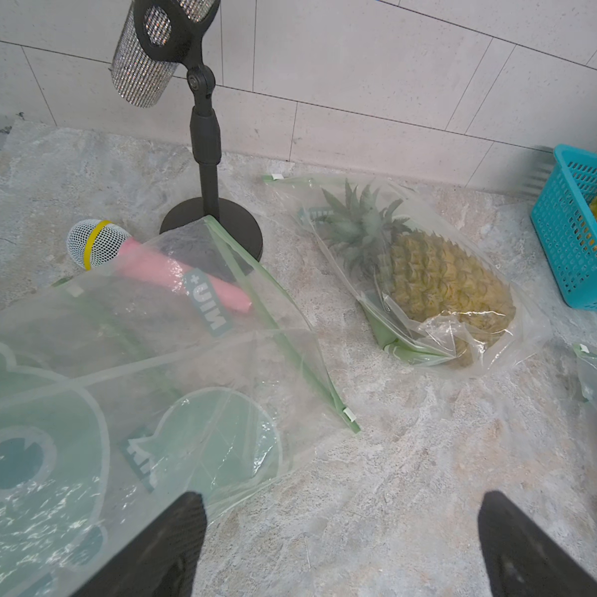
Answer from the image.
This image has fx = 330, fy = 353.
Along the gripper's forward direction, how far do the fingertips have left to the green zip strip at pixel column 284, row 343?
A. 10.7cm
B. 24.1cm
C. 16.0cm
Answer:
B
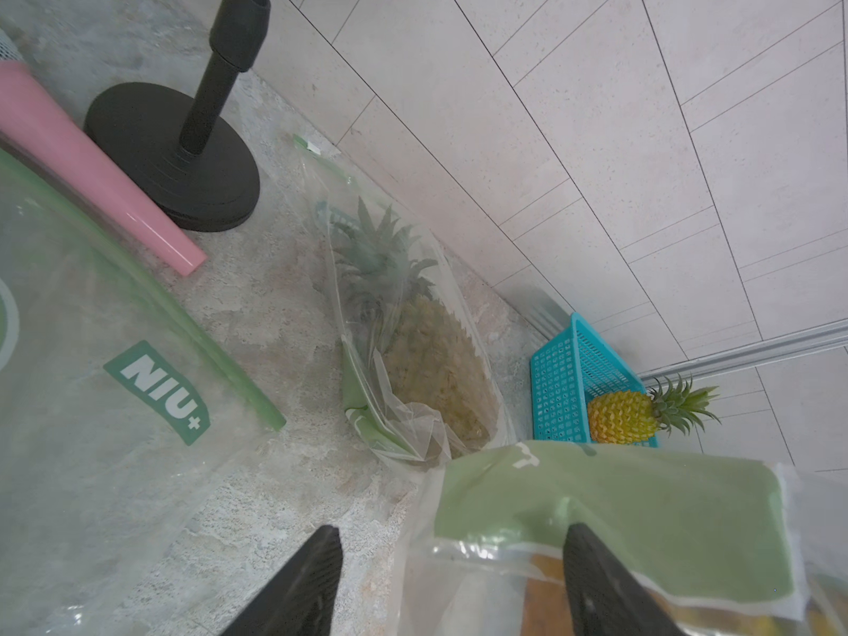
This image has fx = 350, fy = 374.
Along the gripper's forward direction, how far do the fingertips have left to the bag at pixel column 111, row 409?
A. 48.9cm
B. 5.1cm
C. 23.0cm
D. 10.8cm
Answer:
D
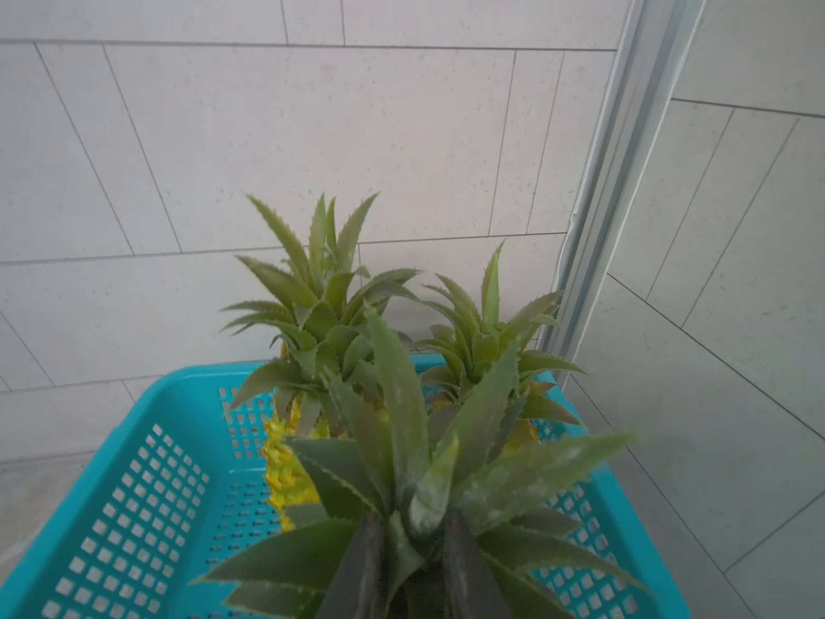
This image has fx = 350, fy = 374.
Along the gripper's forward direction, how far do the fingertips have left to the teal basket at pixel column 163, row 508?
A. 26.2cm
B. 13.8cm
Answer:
B
